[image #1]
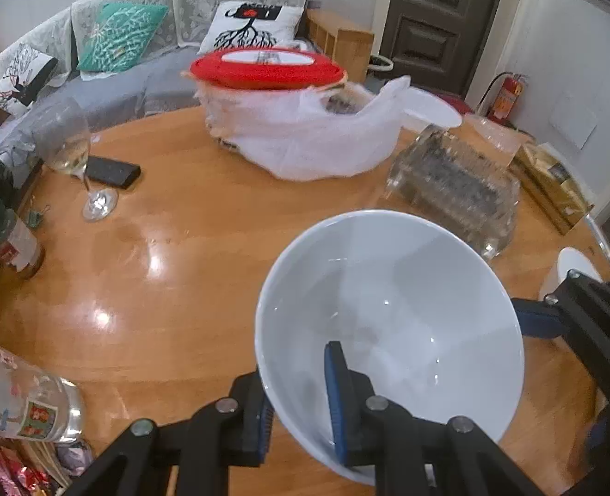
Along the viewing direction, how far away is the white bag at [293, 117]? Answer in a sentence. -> The distance between the lens and the white bag at [293, 117] is 23.3 cm.
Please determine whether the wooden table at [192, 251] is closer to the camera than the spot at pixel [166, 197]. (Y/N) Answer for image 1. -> Y
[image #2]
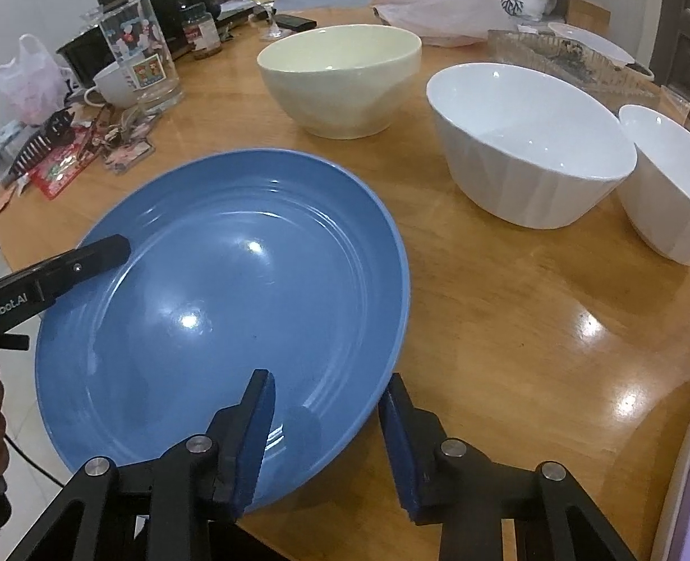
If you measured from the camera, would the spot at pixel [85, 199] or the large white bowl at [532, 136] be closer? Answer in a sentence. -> Checking the spot at pixel [85, 199] against the large white bowl at [532, 136], the one with less depth is the large white bowl at [532, 136].
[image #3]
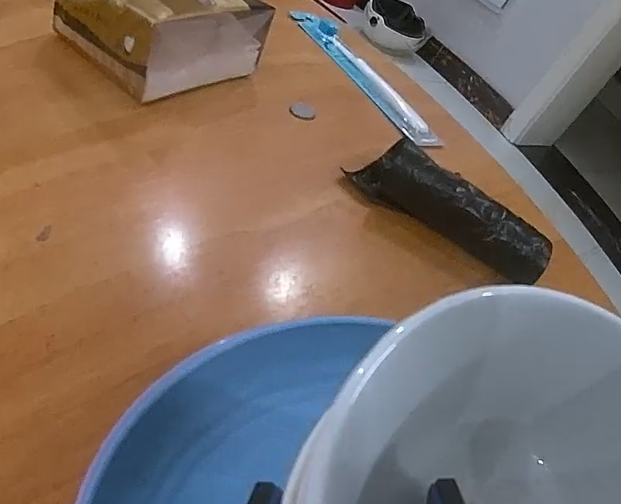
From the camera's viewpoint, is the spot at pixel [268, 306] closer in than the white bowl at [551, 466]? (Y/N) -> N
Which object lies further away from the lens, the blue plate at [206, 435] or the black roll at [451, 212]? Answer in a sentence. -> Between the blue plate at [206, 435] and the black roll at [451, 212], the greater distance from the camera belongs to the black roll.
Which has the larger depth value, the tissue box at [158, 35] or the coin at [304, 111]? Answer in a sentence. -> Comparing the coin at [304, 111] and the tissue box at [158, 35], the more distant object is the coin.
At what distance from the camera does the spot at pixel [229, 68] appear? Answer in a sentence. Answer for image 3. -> The camera's distance to the spot at pixel [229, 68] comes out to 32.2 cm.
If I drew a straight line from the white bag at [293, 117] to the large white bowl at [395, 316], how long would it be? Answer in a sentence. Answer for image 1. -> Going straight from the white bag at [293, 117] to the large white bowl at [395, 316] covers 18.5 cm.
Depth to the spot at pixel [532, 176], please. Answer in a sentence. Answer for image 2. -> Seen from the camera, the spot at pixel [532, 176] lies at a depth of 12.3 cm.
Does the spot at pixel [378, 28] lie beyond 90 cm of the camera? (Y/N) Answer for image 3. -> Y
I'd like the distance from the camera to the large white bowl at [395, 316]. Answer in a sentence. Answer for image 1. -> Measured from the camera, the large white bowl at [395, 316] is 14.8 cm away.
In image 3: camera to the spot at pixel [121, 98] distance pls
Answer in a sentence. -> The camera sees the spot at pixel [121, 98] at a depth of 29.4 cm.
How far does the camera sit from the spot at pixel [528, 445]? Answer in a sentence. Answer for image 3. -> Looking through the camera, the spot at pixel [528, 445] is about 13.4 cm away.
